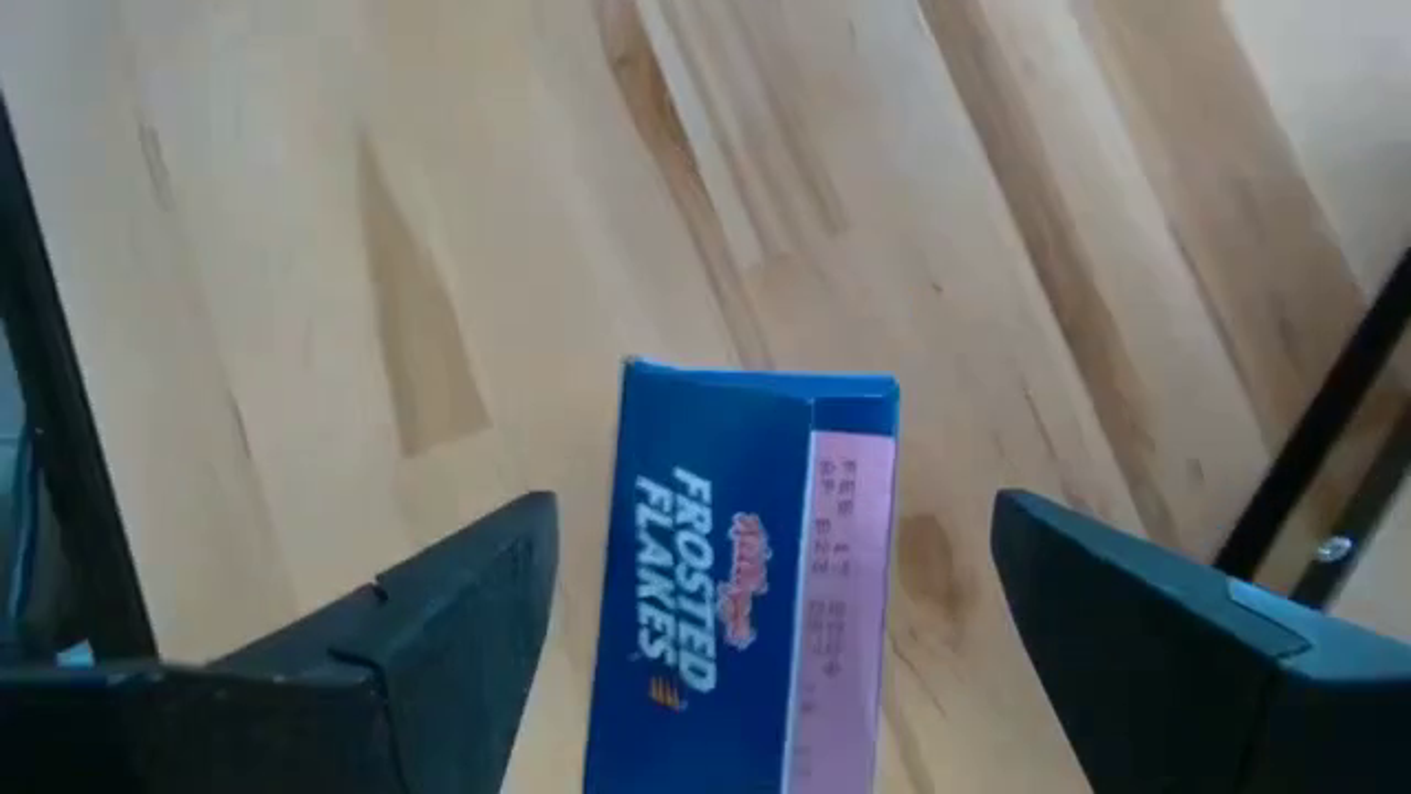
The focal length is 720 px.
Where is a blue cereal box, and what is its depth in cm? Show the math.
Pixel: (737, 680)
Edges: (604, 575), (885, 596)
Size in the image = √((885 - 604)² + (596 - 575)²) = 282 px
True size ≈ 4.3 cm
Distance from the camera = focal length · true size / size in the image = 720 · 4.3 / 282 = 11.0 cm
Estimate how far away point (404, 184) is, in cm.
24.4
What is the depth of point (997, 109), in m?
0.231
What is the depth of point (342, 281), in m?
0.243
